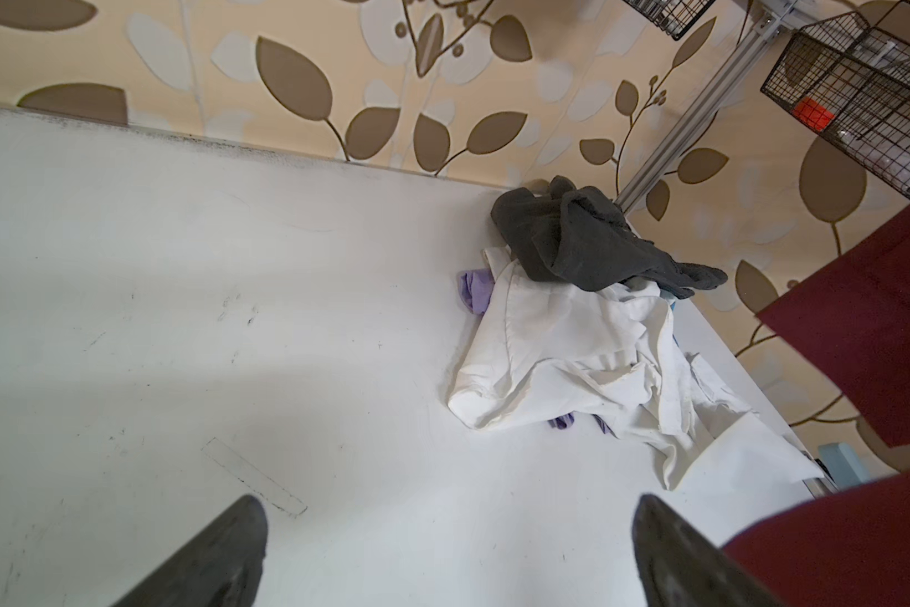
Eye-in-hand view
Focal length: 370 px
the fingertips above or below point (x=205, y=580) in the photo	above
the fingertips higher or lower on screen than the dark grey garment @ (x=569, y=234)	lower
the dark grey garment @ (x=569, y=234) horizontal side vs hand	right
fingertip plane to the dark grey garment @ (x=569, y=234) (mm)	364
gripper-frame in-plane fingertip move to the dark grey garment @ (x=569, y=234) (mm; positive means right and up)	(145, -40)
